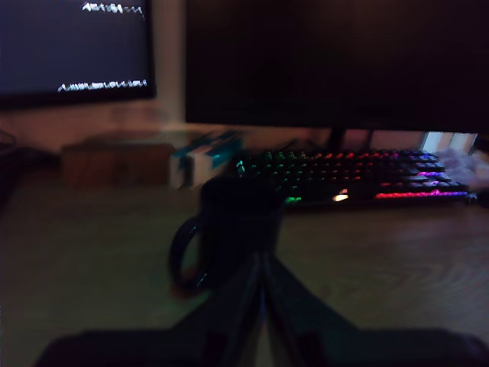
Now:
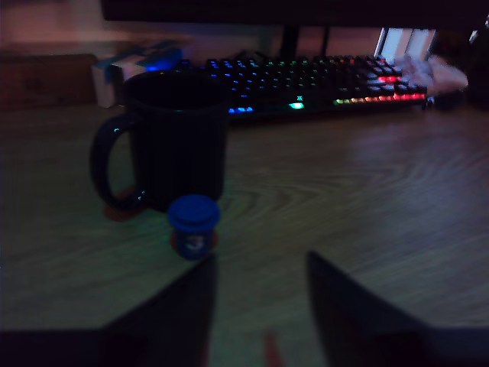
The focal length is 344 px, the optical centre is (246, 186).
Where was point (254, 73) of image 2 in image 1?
[304, 164]
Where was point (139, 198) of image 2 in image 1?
[201, 280]
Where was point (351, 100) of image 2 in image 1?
[393, 195]
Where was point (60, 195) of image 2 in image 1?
[137, 270]
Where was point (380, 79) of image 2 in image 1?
[422, 175]
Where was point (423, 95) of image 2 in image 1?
[465, 193]
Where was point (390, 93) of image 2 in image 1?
[431, 190]
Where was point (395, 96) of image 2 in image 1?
[437, 193]
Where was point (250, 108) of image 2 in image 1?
[299, 198]
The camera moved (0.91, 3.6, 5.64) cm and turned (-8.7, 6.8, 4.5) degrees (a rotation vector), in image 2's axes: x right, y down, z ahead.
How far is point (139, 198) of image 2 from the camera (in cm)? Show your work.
Match in image 1: (201, 280)
Lens distortion: small
Without the rotation = (201, 280) rotated by (8.7, -6.8, -4.5) degrees = (166, 232)
Shift in y = 232 − 198 = 34 px
Pixels from centre = 232 − 186 = 46 px
Depth = (focal length × move down − pixels from centre × move ahead) ÷ shift = (344 × 3.6 − 46 × 5.64) ÷ 34 = (1238.4 − 259.44) ÷ 34 = 978.96 ÷ 34 = 28.8 cm
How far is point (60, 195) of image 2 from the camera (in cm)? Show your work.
Match in image 1: (137, 270)
Lens distortion: small
Without the rotation = (137, 270) rotated by (8.7, -6.8, -4.5) degrees = (99, 229)
Shift in x = 99 − 60 = 39 px
Pixels from centre = 99 − 246 = -147 px
Depth = (focal length × move right − pixels from centre × move ahead) ÷ shift = (344 × 0.91 − (-147) × 5.64) ÷ 39 = (313.04 − (-829.08)) ÷ 39 = 1142.12 ÷ 39 = 29.3 cm
